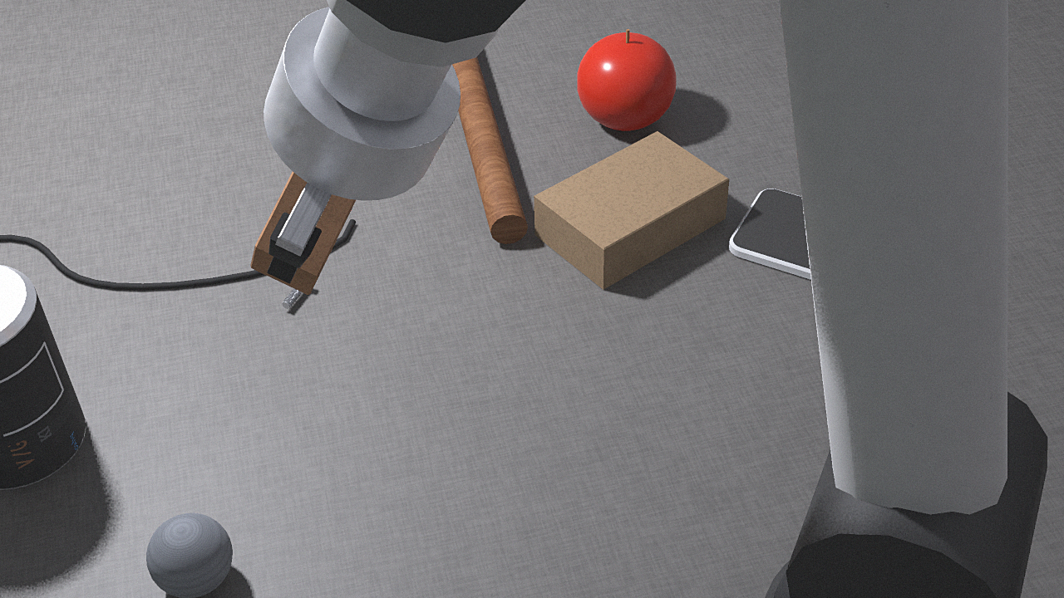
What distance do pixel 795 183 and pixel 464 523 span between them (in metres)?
0.36

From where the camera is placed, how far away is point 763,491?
2.383 ft

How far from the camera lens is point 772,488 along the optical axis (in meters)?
0.73

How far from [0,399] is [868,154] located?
0.48 meters

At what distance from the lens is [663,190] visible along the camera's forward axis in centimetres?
86.2

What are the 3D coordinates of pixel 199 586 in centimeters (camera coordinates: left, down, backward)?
(16.6, 14.4, -66.4)

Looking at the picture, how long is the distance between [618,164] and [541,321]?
0.13 m

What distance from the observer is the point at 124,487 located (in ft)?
2.43

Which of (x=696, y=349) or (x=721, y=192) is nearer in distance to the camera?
(x=696, y=349)

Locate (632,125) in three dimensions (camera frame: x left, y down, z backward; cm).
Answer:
(-7.1, -12.3, -94.5)

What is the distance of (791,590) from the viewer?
1.807ft

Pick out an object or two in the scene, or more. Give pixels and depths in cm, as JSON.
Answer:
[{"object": "ball", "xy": [189, 555], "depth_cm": 65.9}]

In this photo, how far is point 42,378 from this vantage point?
2.323 ft

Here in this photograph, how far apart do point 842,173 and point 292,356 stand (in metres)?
0.46

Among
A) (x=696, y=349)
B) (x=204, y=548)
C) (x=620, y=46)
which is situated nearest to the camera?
(x=204, y=548)

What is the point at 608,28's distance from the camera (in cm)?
106.9

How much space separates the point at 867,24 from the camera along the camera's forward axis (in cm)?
38.5

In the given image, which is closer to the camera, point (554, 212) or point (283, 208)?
point (283, 208)
